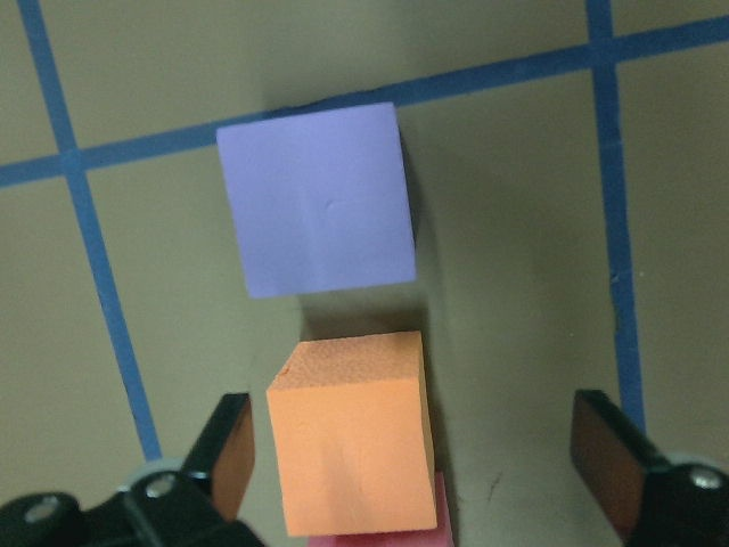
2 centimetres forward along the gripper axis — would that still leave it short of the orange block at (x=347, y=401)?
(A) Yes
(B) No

A

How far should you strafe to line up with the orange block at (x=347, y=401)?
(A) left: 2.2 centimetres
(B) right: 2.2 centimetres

A

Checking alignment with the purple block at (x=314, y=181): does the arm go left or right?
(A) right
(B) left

B

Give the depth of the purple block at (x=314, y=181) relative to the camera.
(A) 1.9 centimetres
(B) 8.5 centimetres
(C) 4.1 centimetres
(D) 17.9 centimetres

D

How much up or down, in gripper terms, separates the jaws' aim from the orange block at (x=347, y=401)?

down: 1.8 centimetres

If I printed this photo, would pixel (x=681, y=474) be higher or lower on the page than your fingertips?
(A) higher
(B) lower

B

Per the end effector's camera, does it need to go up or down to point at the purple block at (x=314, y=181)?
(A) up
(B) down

A

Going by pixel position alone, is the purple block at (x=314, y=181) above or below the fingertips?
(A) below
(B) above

B

